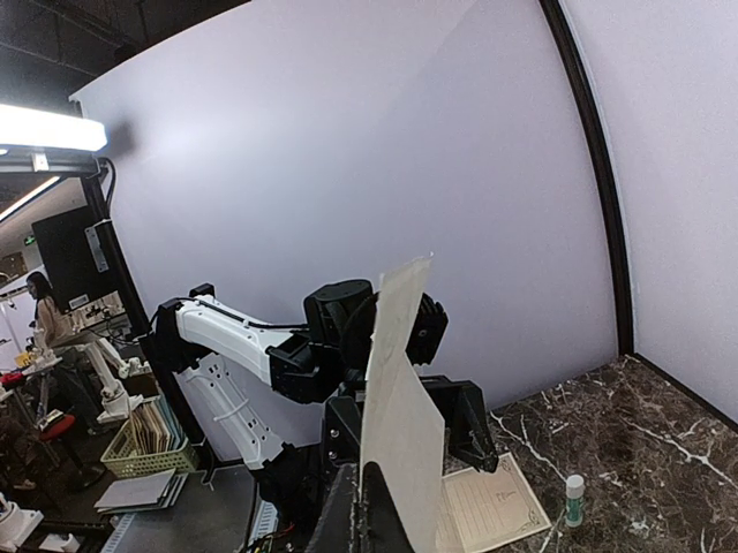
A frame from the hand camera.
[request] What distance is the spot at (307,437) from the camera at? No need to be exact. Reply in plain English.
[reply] Roughly 83cm.
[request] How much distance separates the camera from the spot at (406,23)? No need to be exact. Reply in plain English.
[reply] Roughly 64cm from the viewpoint.
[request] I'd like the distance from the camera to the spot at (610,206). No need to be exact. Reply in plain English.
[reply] It's roughly 70cm from the lens.
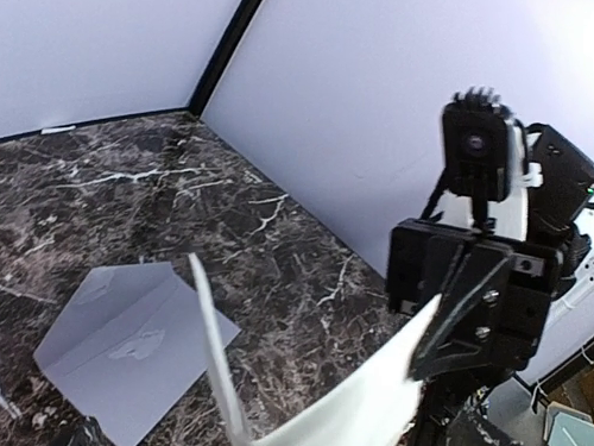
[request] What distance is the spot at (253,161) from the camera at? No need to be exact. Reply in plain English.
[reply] Roughly 91cm.
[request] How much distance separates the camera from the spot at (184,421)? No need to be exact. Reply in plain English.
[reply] Roughly 36cm from the viewpoint.
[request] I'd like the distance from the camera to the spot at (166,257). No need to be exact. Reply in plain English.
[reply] It's roughly 51cm from the lens.
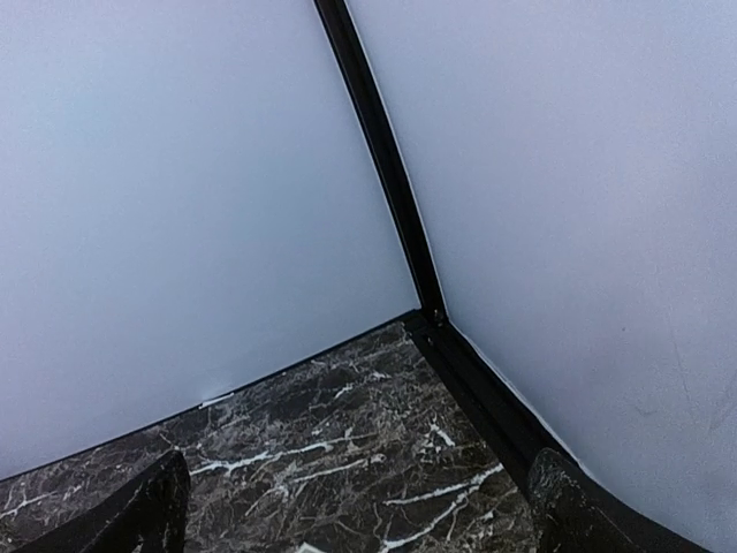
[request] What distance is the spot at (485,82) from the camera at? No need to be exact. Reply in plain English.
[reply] Roughly 24cm.
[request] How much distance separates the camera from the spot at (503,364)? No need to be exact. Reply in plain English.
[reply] Roughly 43cm from the viewpoint.
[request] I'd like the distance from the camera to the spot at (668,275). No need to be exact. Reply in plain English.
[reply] It's roughly 15cm from the lens.
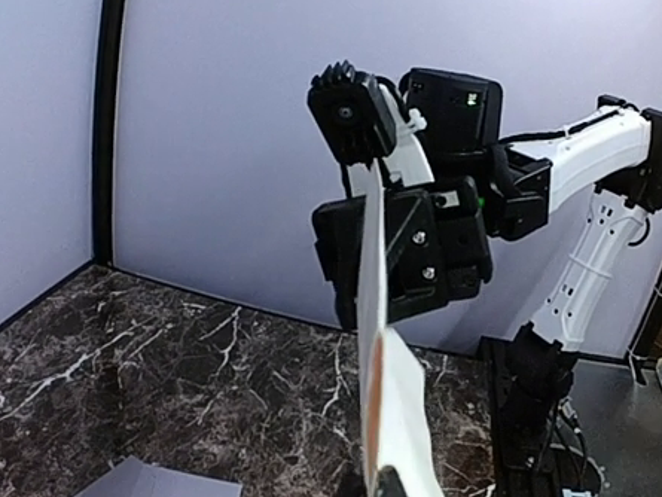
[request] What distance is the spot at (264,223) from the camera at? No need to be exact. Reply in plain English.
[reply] Roughly 85cm.
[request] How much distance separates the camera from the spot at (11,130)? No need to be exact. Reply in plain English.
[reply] Roughly 62cm from the viewpoint.
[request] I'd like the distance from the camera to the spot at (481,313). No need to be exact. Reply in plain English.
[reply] It's roughly 84cm from the lens.
